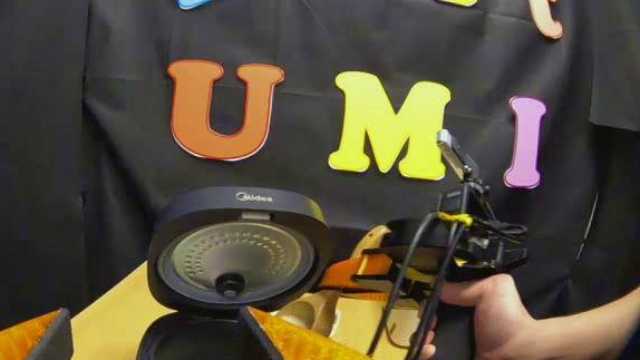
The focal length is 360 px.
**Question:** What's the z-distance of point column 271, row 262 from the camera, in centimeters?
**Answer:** 44.3

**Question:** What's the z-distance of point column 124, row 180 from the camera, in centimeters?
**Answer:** 89.8

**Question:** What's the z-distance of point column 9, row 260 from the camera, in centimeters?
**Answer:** 62.8

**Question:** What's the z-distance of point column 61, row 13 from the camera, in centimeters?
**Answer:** 65.6

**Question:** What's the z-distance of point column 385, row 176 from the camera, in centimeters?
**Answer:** 97.8

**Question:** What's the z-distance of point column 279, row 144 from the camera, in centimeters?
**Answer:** 94.1

